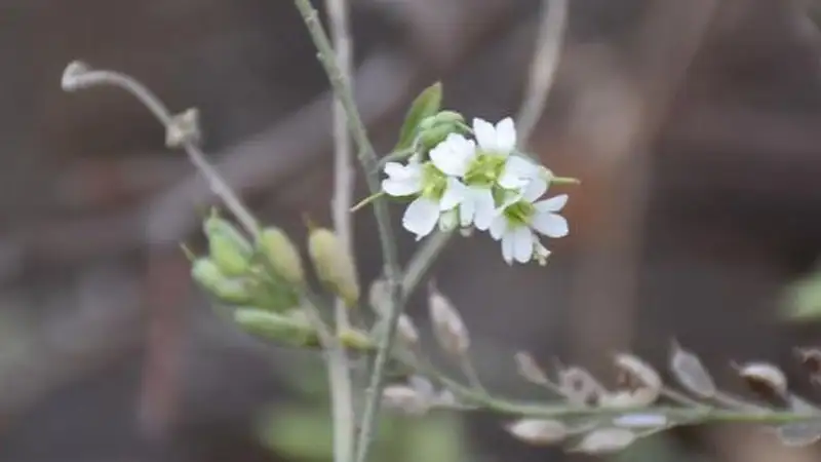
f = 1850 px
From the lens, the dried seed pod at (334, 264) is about 0.18 m away.
